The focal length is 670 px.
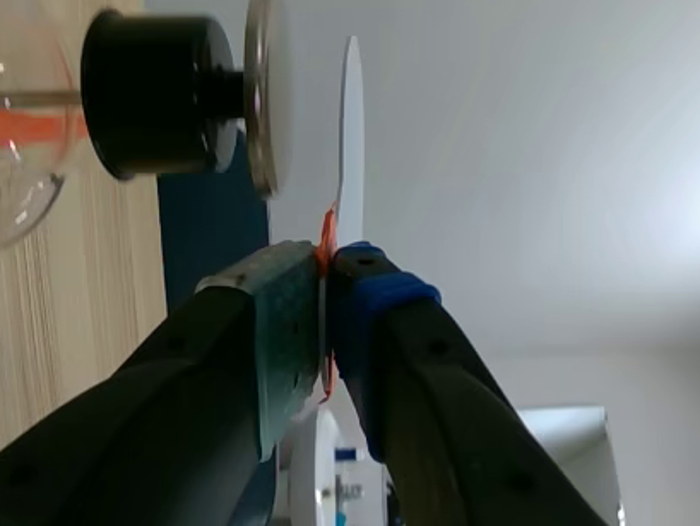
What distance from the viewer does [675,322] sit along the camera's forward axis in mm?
2443

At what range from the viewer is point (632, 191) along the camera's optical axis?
1656 millimetres

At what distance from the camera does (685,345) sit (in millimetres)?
2647

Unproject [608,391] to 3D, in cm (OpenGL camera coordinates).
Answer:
(104.6, -52.0, -265.9)

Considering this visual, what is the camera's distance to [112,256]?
45.7cm

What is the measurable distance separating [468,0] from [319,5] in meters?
0.253

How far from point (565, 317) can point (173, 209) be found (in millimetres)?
2036

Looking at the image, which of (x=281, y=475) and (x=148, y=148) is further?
(x=281, y=475)

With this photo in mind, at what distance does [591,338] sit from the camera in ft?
8.401

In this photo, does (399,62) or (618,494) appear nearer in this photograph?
(399,62)

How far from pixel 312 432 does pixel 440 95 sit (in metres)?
1.397

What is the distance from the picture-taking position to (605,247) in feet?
6.298

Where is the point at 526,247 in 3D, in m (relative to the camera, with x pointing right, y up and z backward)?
(0.511, 0.045, -1.919)

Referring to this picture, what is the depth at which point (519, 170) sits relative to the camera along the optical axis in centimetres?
158.1

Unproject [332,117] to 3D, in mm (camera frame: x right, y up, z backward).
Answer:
(-35, 302, -1393)

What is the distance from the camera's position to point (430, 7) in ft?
3.722

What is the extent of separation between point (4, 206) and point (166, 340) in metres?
0.274

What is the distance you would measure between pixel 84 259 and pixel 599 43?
109.8 centimetres

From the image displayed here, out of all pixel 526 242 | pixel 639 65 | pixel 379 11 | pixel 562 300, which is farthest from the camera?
pixel 562 300

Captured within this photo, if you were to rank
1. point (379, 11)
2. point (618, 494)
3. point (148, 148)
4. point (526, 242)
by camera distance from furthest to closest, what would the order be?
1. point (618, 494)
2. point (526, 242)
3. point (379, 11)
4. point (148, 148)

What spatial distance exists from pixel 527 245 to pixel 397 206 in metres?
0.447

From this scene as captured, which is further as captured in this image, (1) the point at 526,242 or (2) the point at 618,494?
(2) the point at 618,494

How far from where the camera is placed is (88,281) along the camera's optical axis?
41.8 centimetres
